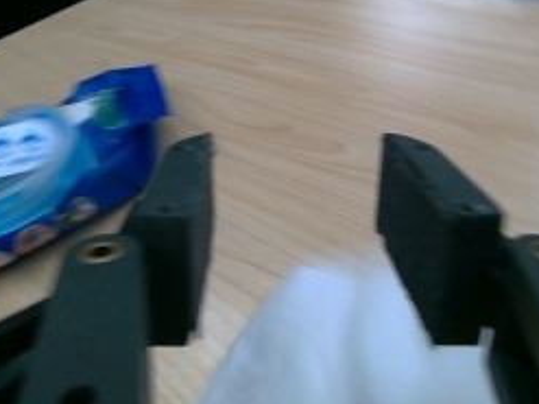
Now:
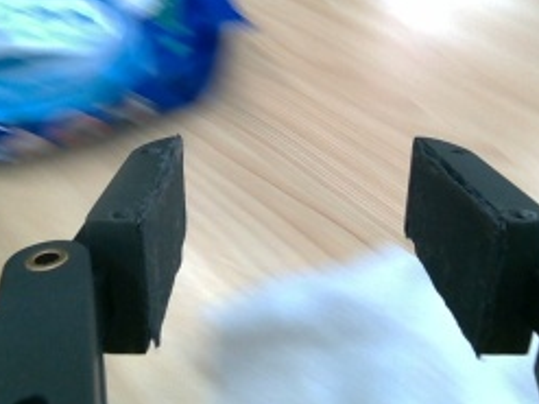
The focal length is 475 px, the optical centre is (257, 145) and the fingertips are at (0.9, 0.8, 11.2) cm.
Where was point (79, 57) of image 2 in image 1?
[31, 173]
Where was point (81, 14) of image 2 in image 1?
[31, 134]
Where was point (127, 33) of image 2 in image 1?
[70, 141]
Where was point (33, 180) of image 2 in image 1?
[3, 287]
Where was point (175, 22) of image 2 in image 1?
[115, 118]
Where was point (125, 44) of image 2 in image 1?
[70, 151]
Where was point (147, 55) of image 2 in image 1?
[91, 155]
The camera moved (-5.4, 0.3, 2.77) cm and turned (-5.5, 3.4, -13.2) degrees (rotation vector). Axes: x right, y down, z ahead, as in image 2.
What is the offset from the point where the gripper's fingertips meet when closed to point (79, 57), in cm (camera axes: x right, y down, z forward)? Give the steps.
In image 1: (31, 173)
Lens distortion: small
Without the rotation = (31, 173) rotated by (5.5, -3.4, 13.2) degrees = (-1, 70)
Shift in x = -1 − 79 = -80 px
Pixels from centre = -1 − 257 = -258 px
Depth = (focal length × move right − pixels from centre × move ahead) / shift = (475 × (-5.4) − (-258) × 2.77) / (-80) = (-2565 − (-714.66)) / (-80) = -1850.34 / (-80) = 23.1 cm
Right of the camera = (x − centre x) × depth / focal length = (79 − 257) × 23.1 / 475 = -8.7 cm
Down from the camera = (y − centre y) × depth / focal length = (57 − 145) × 23.1 / 475 = -4.3 cm
Offset = (right, down, depth) − fingertips = (-8.7, -4.3, 23.1) − (0.9, 0.8, 11.2) = (-9.6, -5.1, 11.9) cm
Between the fingers? no
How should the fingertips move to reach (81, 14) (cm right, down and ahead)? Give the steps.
In image 1: (31, 134)
Lens distortion: small
Without the rotation = (31, 134) rotated by (5.5, -3.4, 13.2) degrees = (7, 30)
Shift in x = 7 − 81 = -74 px
Pixels from centre = 7 − 257 = -250 px
Depth = (focal length × move right − pixels from centre × move ahead) / shift = (475 × (-5.4) − (-250) × 2.77) / (-74) = (-2565 − (-692.5)) / (-74) = -1872.5 / (-74) = 25.3 cm
Right of the camera = (x − centre x) × depth / focal length = (81 − 257) × 25.3 / 475 = -9.4 cm
Down from the camera = (y − centre y) × depth / focal length = (14 − 145) × 25.3 / 475 = -7.0 cm
Offset = (right, down, depth) − fingertips = (-9.4, -7.0, 25.3) − (0.9, 0.8, 11.2) = (-10.3, -7.8, 14.1) cm
Between the fingers? no
